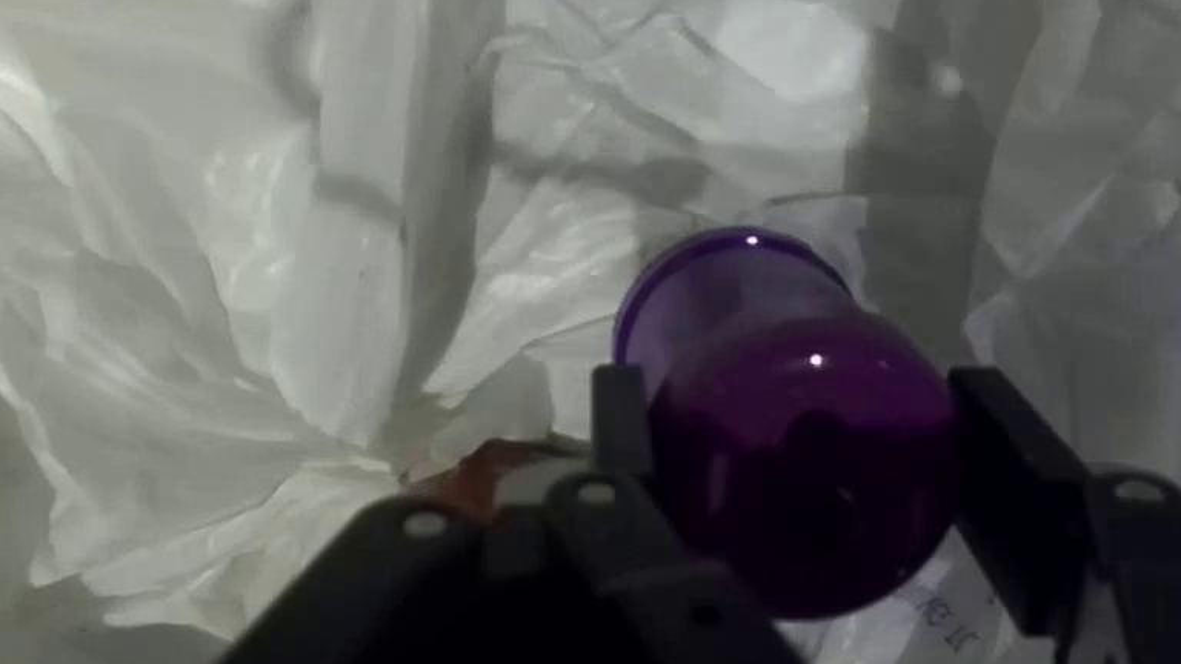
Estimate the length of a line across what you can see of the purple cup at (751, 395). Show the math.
Actual size ≈ 6.4 cm
Endpoints: (637, 281), (922, 565)
Size in the image = √((922 − 637)² + (565 − 281)²) = 402 px
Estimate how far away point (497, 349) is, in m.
0.22
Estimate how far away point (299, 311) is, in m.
0.21
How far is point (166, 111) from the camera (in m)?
0.20
